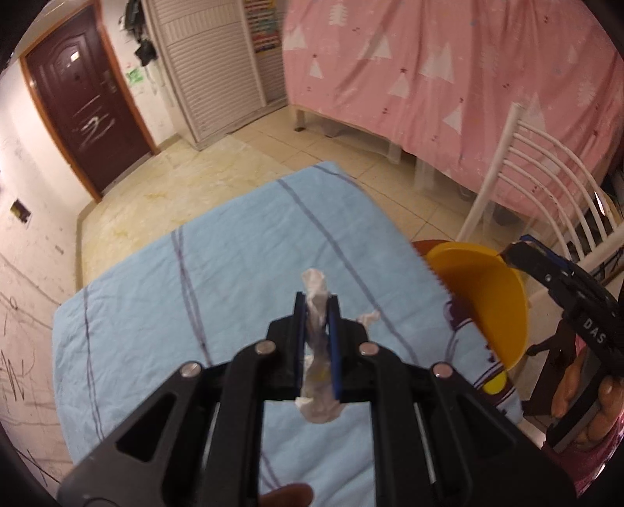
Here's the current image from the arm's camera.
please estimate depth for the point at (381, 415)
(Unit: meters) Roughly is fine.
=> 0.05 m
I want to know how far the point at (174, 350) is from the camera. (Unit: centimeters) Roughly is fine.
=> 20 cm
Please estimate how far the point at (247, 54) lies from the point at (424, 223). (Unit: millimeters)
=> 1975 mm
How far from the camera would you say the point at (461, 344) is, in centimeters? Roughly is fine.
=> 18 cm
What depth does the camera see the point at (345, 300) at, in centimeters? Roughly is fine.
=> 22 cm
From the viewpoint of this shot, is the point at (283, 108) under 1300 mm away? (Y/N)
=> N
